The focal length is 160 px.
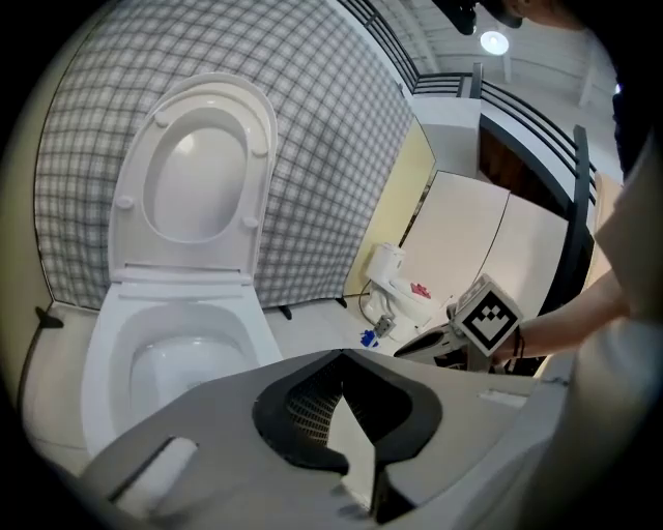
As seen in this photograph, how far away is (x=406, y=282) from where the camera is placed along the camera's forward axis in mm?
1179

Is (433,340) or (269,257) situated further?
(269,257)

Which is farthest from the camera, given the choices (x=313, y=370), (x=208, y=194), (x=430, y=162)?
(x=430, y=162)

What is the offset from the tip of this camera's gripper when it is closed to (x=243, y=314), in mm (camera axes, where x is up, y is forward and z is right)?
(-56, 212, -214)

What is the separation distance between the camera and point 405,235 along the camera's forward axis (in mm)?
1749

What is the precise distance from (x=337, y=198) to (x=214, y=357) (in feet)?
2.928

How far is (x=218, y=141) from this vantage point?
0.277 m

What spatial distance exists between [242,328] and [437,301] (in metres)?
1.214

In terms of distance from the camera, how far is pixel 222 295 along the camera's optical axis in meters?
0.326

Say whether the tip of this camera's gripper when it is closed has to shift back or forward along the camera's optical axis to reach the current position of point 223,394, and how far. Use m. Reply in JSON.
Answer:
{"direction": "back", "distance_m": 0.062}

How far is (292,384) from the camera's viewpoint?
0.061 meters

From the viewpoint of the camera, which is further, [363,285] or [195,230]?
[363,285]

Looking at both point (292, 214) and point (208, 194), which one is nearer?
point (208, 194)

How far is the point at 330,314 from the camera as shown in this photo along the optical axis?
119.8cm

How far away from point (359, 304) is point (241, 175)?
4.541ft

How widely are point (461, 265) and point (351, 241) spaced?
120.3 centimetres

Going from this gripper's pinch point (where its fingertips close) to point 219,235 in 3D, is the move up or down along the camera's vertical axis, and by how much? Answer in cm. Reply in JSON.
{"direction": "up", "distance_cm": 12.5}

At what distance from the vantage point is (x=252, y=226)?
14.42 inches

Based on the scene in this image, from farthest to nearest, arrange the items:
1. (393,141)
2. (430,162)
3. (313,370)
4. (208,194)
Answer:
(430,162) > (393,141) > (208,194) > (313,370)

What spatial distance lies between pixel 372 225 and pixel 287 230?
27.92 inches

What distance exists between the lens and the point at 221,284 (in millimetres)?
347

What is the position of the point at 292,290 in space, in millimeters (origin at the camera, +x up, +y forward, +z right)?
(-154, 970, -264)

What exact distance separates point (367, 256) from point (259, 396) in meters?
1.351

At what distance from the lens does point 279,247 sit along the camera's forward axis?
76.6 centimetres

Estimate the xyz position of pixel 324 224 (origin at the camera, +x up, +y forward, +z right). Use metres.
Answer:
(0.245, 0.890, -0.056)

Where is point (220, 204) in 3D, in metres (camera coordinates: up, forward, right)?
(0.160, 0.339, -0.296)

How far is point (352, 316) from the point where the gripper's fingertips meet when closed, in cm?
124.0
